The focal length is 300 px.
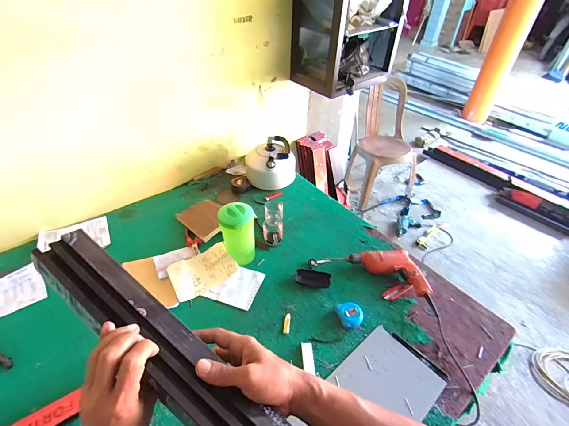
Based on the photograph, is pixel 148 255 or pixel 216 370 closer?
pixel 216 370

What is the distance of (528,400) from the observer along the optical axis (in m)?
1.337

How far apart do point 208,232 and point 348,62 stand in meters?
0.944

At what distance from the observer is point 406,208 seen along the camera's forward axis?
2245 millimetres

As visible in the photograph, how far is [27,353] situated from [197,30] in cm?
110.6

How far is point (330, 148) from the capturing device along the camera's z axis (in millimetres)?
1629

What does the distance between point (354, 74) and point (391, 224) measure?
46.03 inches

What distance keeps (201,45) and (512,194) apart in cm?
248.3

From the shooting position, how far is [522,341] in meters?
1.520

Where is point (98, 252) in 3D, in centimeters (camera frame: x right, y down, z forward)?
(-26.7, 5.7, 42.6)

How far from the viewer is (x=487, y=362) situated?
0.794 metres

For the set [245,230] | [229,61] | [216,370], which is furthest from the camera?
[229,61]

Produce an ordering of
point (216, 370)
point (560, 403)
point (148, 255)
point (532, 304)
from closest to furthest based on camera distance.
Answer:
point (216, 370), point (148, 255), point (560, 403), point (532, 304)

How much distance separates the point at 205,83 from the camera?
1.156m

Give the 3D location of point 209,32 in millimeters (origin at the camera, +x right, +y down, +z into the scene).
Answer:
(-270, -652, 1066)

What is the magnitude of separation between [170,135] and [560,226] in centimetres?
261.1

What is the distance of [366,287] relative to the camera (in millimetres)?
941

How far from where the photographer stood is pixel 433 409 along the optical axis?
27.28 inches

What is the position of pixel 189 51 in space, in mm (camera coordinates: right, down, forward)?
(-345, -585, 1071)

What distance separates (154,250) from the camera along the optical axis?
1.052m

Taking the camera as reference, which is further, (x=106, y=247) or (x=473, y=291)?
(x=473, y=291)

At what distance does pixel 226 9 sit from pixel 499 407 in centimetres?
197.1

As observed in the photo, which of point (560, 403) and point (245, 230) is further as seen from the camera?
point (560, 403)
